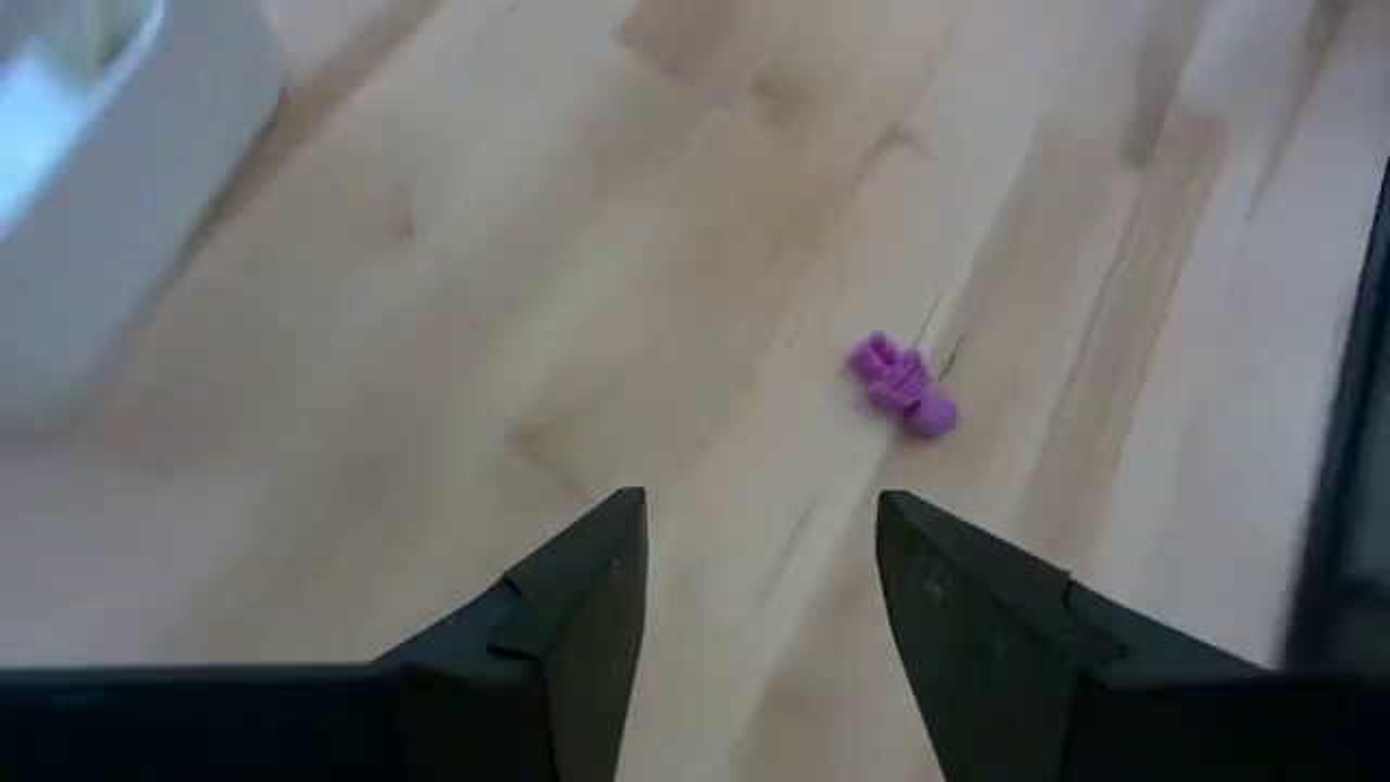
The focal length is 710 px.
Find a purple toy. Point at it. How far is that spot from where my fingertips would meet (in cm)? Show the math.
Where the fingertips would meet: at (766, 520), depth ≈ 11.0 cm
Purple toy: at (891, 370), depth ≈ 19.6 cm
Forward = object depth - fingertip depth = 19.6 - 11.0 = 8.6 cm
Right of the fingertips ≈ 4.3 cm
Down from the fingertips ≈ -2.7 cm
Distance = √(forward² + right² + down²) = √(8.6² + 4.3² + (-2.7)²) = 10.0 cm
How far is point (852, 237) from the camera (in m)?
0.216
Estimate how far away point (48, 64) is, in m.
0.113
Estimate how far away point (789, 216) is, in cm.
21.3
